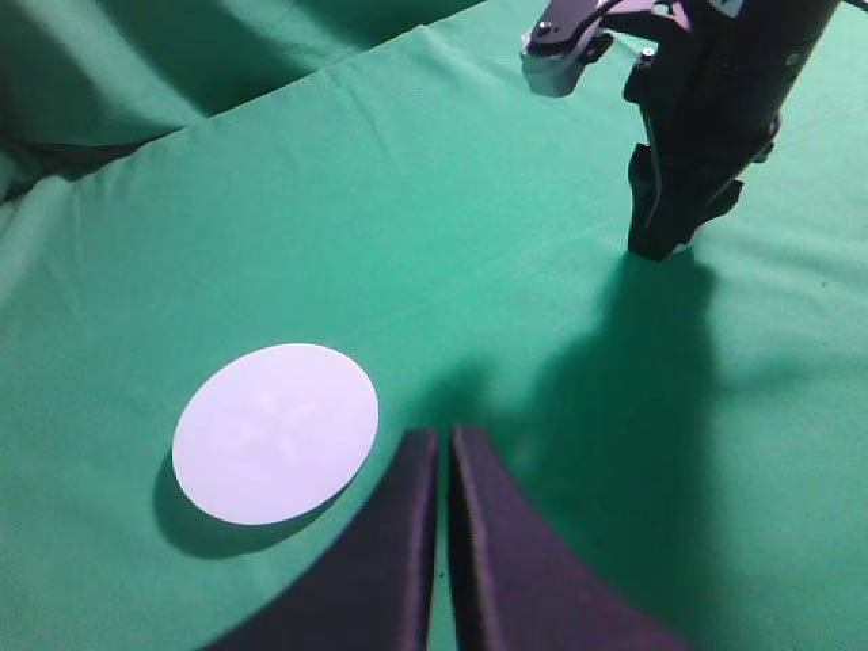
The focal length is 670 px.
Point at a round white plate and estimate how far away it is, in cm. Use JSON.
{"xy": [274, 431], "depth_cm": 38.3}
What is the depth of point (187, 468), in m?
0.373
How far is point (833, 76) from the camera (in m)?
0.475
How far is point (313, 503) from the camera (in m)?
0.350
